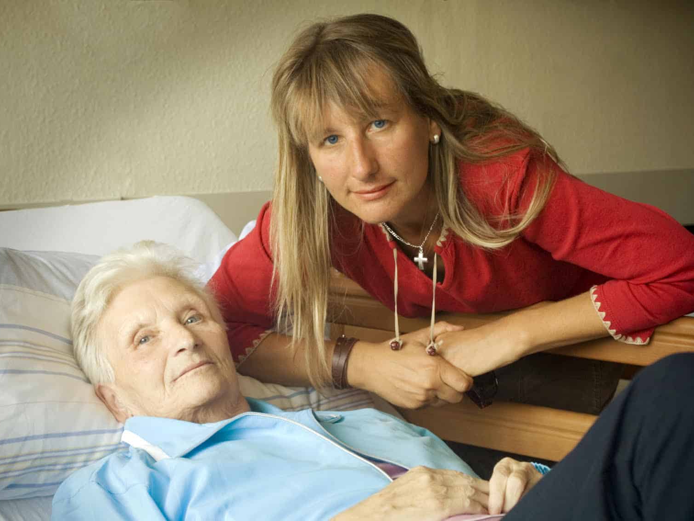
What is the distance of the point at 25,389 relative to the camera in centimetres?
130

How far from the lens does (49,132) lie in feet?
6.72

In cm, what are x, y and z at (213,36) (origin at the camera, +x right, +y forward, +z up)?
(-42, 236, 70)

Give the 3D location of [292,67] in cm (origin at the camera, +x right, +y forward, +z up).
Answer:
(-10, 134, 34)

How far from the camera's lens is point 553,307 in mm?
1457

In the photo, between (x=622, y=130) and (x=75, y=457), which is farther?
(x=622, y=130)

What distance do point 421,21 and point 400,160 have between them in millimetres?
1679

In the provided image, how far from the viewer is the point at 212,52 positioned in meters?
2.36

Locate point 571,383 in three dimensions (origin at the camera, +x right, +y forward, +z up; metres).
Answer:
(0.50, 1.69, -0.28)

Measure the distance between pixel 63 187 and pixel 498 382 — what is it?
1306 millimetres

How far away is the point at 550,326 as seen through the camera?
1.44m

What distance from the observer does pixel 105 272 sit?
142cm

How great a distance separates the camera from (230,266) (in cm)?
162

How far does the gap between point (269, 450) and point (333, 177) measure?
19.0 inches

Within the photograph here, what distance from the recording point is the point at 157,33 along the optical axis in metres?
2.23

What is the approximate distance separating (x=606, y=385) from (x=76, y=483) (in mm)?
1130

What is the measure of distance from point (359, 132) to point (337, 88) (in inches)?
3.2

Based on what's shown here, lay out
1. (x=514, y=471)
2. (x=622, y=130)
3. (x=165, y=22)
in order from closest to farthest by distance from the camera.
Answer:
(x=514, y=471), (x=165, y=22), (x=622, y=130)

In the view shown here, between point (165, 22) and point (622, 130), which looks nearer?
point (165, 22)

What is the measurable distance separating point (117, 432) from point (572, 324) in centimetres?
87

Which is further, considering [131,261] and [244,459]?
[131,261]

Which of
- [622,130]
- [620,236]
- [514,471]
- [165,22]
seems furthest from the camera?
[622,130]

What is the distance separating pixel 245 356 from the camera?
1645 mm
